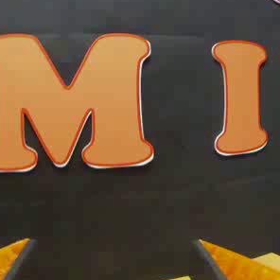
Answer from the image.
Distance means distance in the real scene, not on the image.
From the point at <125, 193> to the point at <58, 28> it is 44.6 cm.
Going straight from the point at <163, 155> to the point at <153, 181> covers 7.4 cm.
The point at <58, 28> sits 58.8 cm from the camera.
